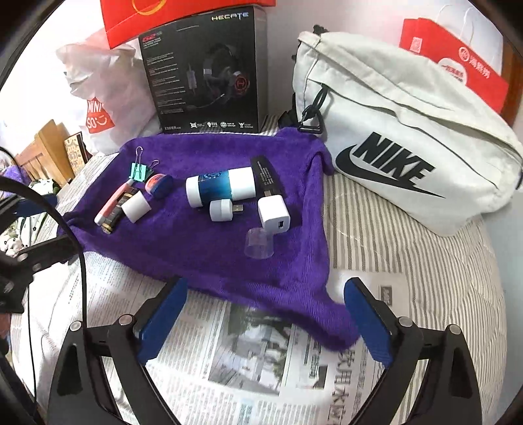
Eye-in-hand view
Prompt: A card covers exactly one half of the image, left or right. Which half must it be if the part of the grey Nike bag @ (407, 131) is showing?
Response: left

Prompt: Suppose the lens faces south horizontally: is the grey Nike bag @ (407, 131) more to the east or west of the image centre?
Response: west

